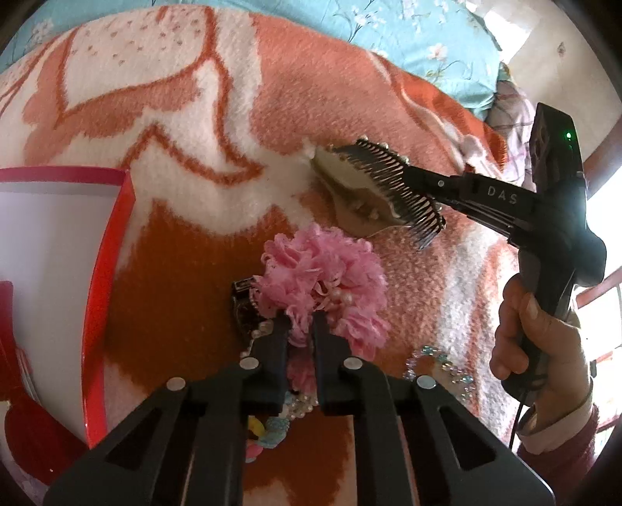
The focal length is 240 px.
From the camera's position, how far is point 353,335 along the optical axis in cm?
11.6

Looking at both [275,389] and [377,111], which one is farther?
[377,111]

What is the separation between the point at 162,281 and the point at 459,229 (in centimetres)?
27.7

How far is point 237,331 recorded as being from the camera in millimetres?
135

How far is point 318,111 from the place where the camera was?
8.85 inches

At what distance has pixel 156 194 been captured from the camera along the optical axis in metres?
0.141

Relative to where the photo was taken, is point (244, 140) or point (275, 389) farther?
point (244, 140)

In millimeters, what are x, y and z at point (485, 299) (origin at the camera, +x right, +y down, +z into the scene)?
(196, 45, 195)

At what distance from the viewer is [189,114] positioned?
172mm

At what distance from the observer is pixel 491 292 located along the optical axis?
20.2cm

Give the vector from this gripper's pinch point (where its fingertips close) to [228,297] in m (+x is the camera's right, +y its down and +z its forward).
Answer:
(-0.043, -0.009, 0.010)

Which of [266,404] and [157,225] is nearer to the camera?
[266,404]

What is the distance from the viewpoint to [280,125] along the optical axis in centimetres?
20.7

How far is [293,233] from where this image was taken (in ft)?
0.577

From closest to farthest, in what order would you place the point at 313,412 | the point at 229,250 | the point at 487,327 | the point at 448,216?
the point at 313,412 < the point at 229,250 < the point at 487,327 < the point at 448,216

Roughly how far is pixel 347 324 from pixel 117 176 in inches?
6.08

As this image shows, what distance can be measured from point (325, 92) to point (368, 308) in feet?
0.821

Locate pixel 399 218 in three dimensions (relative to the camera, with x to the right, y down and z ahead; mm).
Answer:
(77, -29, 172)

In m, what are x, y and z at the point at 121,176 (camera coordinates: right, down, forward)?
(-0.103, -0.046, 0.106)

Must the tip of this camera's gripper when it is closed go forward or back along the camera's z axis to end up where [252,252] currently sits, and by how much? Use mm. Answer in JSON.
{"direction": "forward", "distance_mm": 31}

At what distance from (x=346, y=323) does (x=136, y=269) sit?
12.2 cm

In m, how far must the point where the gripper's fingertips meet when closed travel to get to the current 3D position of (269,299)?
0.023

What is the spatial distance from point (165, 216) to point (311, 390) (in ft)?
0.451

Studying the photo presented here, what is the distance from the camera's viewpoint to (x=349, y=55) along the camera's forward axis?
0.262 metres

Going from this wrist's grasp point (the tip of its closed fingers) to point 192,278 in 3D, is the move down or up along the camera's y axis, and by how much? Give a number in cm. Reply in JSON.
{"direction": "up", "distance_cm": 2.1}

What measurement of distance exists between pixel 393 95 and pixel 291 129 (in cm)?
22.9

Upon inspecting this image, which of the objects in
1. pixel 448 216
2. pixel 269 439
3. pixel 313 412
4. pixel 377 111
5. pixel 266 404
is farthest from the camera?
pixel 377 111
